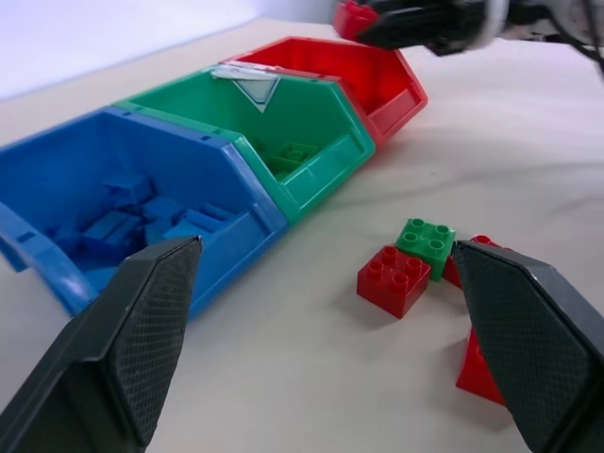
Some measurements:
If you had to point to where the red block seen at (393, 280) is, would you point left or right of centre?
Right.
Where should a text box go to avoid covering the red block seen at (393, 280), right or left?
Left.
